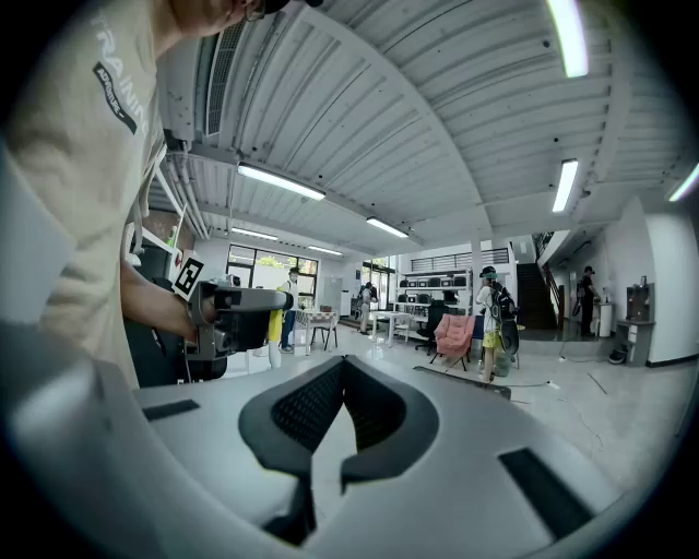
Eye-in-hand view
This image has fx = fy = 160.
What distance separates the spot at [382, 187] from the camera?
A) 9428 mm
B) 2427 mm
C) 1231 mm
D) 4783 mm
B) 2427 mm
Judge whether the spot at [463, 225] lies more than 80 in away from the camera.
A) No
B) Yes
B) Yes
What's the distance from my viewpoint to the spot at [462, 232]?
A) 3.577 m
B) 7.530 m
A) 3.577 m
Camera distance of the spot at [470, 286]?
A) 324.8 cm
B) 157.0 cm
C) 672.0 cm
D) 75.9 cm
A) 324.8 cm
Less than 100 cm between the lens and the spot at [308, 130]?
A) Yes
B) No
B) No
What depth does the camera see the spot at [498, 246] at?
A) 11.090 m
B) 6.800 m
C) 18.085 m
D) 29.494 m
B) 6.800 m
